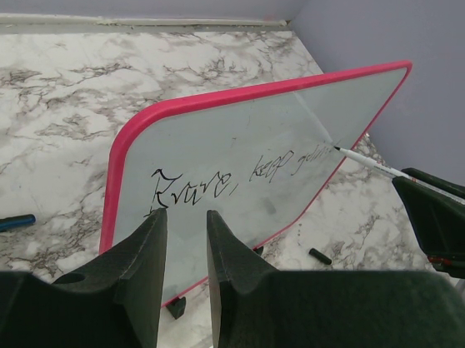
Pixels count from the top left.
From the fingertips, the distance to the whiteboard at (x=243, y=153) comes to 9 cm.
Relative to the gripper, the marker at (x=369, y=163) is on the right.
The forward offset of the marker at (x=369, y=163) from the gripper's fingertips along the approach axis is 15 cm.
